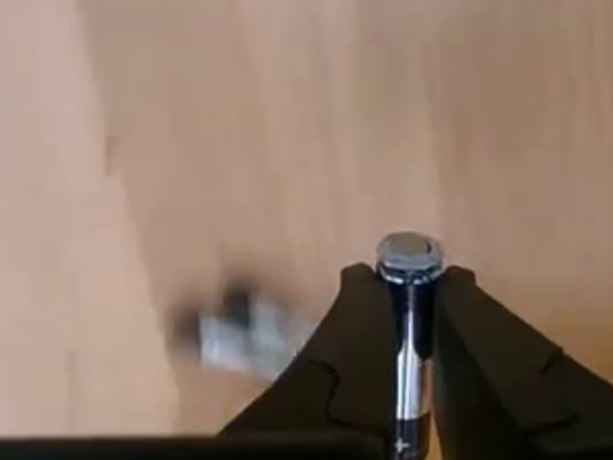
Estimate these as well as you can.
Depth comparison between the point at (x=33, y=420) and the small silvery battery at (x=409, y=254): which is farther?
point at (x=33, y=420)
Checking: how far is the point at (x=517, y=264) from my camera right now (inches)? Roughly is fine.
7
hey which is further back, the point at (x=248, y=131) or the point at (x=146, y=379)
point at (x=146, y=379)
